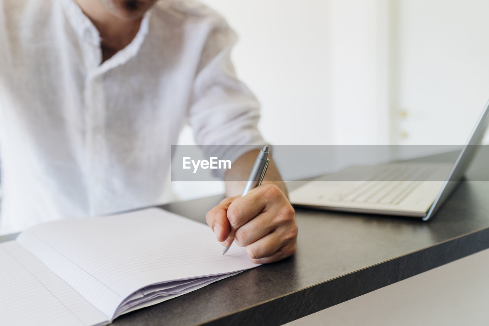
Operator: Quick question, how long is the lined paper page located at (x=130, y=253)? In meters, please.
Robot: ~0.257 m
Operator: depth of the lined paper page located at (x=130, y=253)
In meters, please.
Robot: ~0.538 m
Operator: What's the distance between the laptop keyboard located at (x=387, y=187) and the silver pen located at (x=255, y=175)? In meters, please.
Robot: ~0.337 m
Operator: From this vantage point, how far off is the silver pen located at (x=255, y=175)? In meters, please.
Robot: ~0.584 m
Operator: Give the true size of the silver pen located at (x=255, y=175) along its longest axis. In meters, please.
Robot: ~0.130 m
